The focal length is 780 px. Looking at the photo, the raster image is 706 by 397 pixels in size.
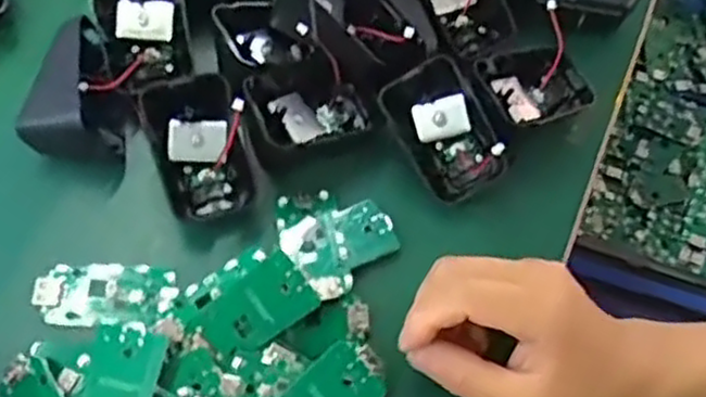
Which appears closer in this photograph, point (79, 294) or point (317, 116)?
point (79, 294)

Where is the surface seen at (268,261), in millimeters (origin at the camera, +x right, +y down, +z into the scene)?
(-39, 29, 362)

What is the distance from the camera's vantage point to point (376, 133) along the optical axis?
1.355 ft

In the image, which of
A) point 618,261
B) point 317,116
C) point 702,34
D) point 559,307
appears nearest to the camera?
point 559,307

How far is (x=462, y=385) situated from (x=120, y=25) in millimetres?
263

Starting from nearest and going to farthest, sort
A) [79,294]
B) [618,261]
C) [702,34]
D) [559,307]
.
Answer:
[559,307]
[79,294]
[618,261]
[702,34]

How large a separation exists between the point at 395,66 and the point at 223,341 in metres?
0.17

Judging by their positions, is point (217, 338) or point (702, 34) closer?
point (217, 338)

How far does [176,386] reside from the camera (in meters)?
0.35

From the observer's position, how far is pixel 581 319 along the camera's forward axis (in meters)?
0.34

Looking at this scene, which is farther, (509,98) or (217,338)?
(509,98)

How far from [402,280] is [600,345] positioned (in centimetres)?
9.9

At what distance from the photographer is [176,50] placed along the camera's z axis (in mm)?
414

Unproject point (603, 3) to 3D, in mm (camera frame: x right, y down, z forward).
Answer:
(139, -108, 427)

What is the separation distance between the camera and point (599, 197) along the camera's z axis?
75.4 cm

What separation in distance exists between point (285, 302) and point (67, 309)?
102 millimetres

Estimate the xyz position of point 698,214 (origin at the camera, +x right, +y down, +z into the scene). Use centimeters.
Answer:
(34.2, 1.5, 75.3)

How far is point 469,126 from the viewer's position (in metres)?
0.40

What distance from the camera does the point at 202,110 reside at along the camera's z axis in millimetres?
388

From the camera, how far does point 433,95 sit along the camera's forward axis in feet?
1.33

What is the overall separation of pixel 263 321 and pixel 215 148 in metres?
0.09

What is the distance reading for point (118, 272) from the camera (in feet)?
1.25

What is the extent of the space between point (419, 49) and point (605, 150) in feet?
1.40
